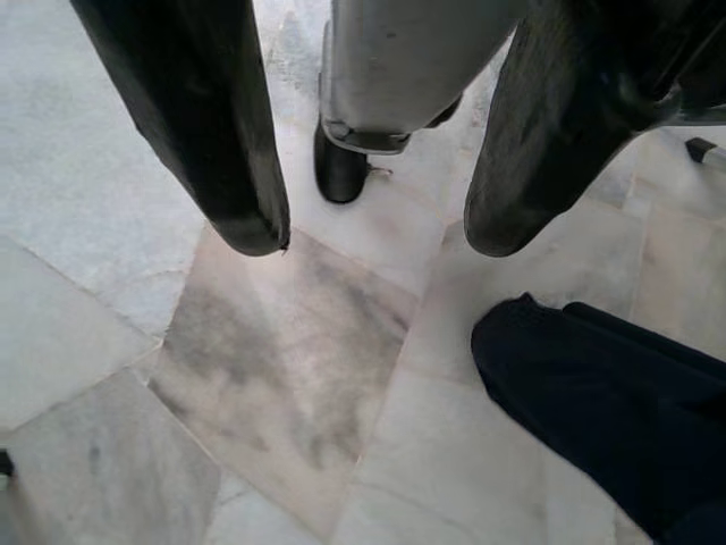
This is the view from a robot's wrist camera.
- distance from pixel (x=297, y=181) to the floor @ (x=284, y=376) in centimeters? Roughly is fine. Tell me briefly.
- That's roughly 27cm.
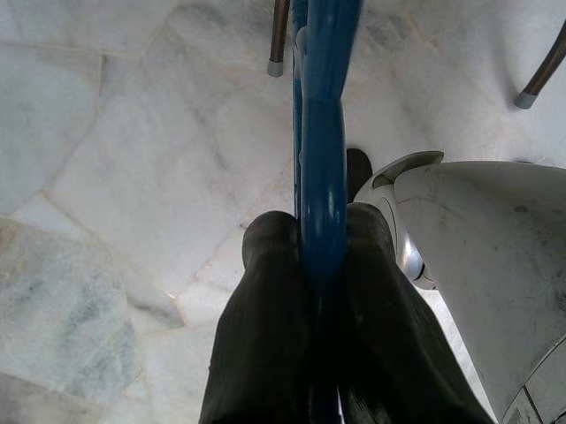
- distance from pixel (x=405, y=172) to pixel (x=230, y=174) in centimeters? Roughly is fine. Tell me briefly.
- That's roughly 31cm.
